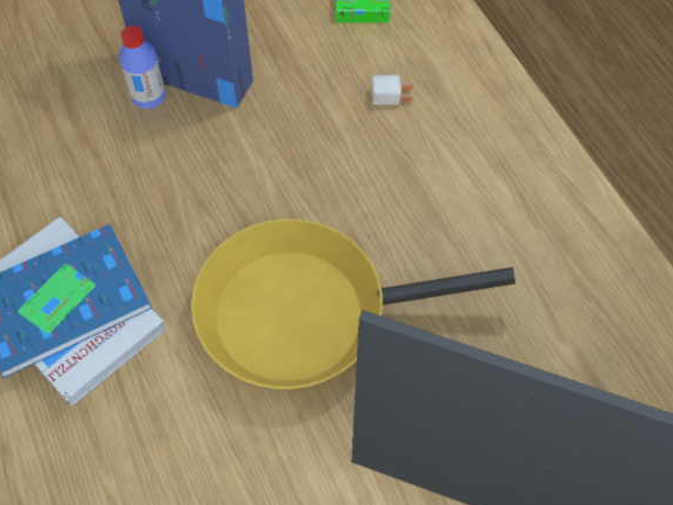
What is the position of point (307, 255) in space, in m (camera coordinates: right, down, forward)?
(-0.039, 0.005, 1.218)

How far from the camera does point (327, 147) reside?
131.4 centimetres

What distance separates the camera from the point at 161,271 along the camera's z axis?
121.1 centimetres

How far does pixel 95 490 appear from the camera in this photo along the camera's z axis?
106.2 cm

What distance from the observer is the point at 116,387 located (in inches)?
44.37

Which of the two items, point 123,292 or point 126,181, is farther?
point 126,181

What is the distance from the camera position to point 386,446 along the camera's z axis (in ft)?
2.769

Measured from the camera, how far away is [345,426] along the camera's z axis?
3.616 feet

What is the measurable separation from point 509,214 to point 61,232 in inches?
23.98

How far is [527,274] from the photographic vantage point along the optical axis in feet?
3.967

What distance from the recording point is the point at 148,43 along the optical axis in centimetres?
127.9

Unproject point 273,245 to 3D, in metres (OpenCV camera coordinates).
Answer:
(-0.084, -0.009, 1.214)

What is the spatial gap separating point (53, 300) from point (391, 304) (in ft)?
1.415

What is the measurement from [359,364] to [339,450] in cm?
41.0

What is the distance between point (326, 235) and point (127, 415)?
341 mm
